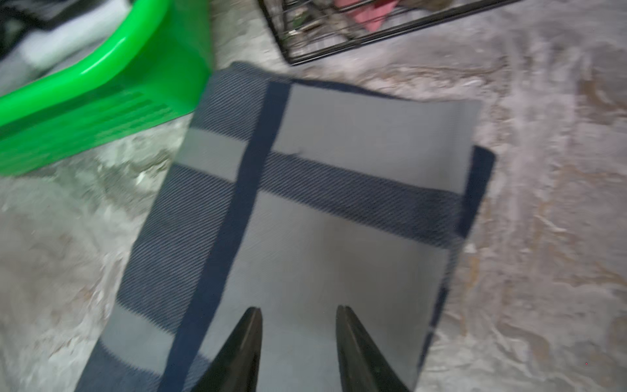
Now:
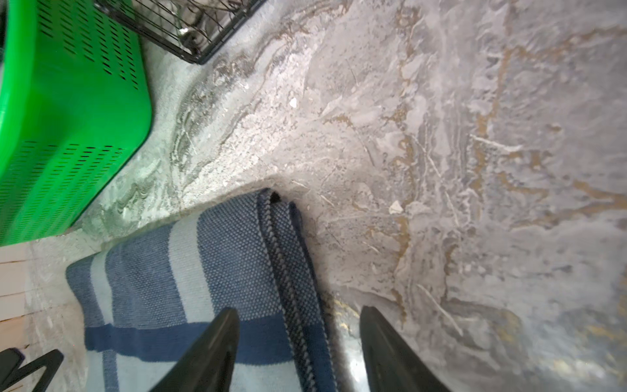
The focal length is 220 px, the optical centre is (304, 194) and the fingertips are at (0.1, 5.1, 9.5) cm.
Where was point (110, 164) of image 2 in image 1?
[145, 122]
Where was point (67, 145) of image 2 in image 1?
[131, 92]
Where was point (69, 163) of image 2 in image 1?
[110, 110]
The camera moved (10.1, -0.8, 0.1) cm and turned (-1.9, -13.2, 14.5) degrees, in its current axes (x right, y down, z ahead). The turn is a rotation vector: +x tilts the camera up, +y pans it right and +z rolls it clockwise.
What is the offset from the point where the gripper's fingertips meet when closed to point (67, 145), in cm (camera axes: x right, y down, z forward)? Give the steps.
Match in image 1: (131, 92)
Lens distortion: small
Corrected for the turn = (131, 92) rotated by (1.9, 13.2, -14.5) degrees = (183, 133)
Parallax in x = 183 − 67 = 116 px
Pixels from centre = 183 − 304 = -121 px
Depth = (focal length × move right − pixels from centre × move ahead) / parallax = (220 × 10.1 − (-121) × 0.1) / 116 = (2222 − (-12.1)) / 116 = 2234.1 / 116 = 19.3 cm
Right of the camera ≈ -20.9 cm
Down from the camera ≈ -4.0 cm
From the fingertips = (right, down, depth) − fingertips = (-20.9, -4.0, 19.3) − (0.1, 5.1, 9.5) = (-21.0, -9.1, 9.8) cm
Between the fingers? no
